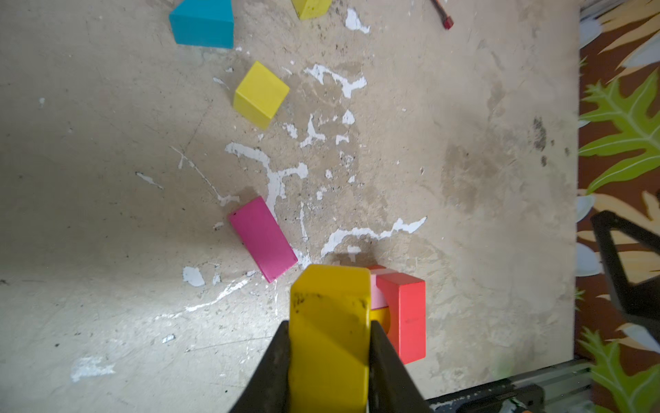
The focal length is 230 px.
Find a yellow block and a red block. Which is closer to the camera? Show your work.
Yellow block: at (331, 291), depth: about 7.7 cm
Red block: at (402, 287), depth: about 18.2 cm
Compare the depths: 7.7 < 18.2
Answer: yellow block
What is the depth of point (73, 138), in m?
0.148
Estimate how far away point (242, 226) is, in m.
0.177
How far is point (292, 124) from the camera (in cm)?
21.1
